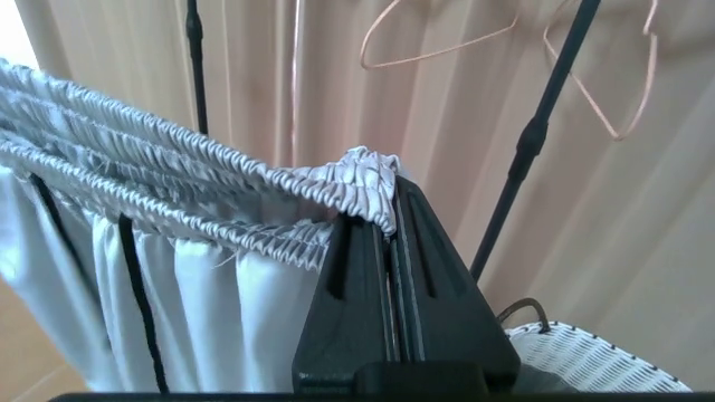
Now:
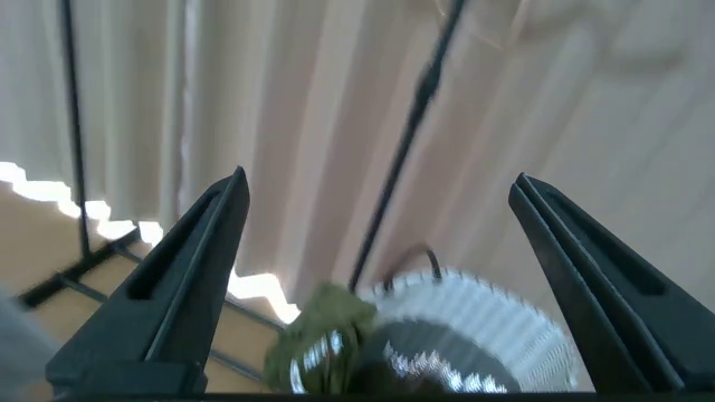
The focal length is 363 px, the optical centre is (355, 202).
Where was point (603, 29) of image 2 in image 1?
out of view
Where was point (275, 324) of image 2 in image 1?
hidden
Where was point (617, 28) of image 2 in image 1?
out of view
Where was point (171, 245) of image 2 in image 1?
on the gripper
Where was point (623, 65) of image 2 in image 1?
out of view
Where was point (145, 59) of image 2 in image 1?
[252, 110]
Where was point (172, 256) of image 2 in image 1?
on the gripper
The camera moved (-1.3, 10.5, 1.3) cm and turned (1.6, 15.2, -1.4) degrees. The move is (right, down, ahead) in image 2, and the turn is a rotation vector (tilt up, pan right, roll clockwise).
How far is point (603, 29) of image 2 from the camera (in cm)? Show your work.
Match in image 1: out of view, so can't triangulate
Depth by eye ≈ 61.6 cm
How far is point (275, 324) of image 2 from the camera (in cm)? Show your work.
Match in image 1: hidden, so can't triangulate
Depth by eye ≈ 99.0 cm
